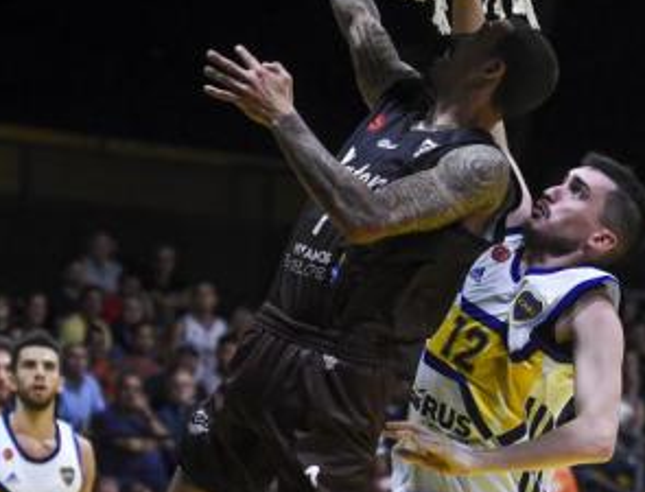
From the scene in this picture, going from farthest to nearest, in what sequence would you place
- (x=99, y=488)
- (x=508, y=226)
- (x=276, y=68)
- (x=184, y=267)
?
(x=184, y=267), (x=99, y=488), (x=508, y=226), (x=276, y=68)

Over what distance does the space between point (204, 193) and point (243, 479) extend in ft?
50.4

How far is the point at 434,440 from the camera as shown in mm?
5293

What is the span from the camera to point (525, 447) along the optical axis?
5.42m

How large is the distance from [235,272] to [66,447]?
12.2m

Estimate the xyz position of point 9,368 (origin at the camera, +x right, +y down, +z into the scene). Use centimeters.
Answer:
(-125, 49, 902)

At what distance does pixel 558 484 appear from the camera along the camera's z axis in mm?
12132

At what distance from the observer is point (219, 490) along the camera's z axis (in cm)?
543

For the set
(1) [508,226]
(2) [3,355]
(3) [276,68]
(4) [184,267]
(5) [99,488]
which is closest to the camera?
(3) [276,68]

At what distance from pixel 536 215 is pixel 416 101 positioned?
0.53m

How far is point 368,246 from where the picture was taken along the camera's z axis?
17.6ft

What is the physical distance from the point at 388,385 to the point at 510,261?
2.27ft

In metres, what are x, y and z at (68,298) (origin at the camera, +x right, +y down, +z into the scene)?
(-1.83, 0.38, 16.26)

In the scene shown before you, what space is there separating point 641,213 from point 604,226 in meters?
0.12

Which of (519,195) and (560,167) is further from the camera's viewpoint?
(560,167)

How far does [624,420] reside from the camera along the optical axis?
16.8 m

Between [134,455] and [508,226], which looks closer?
[508,226]

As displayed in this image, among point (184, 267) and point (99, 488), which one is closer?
point (99, 488)

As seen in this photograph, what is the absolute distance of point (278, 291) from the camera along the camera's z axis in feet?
18.2

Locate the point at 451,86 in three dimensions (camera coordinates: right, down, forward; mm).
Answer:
(323, -399, 5625)

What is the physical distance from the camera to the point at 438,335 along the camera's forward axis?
237 inches

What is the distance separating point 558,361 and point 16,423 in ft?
10.1

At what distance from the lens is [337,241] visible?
5.42 meters
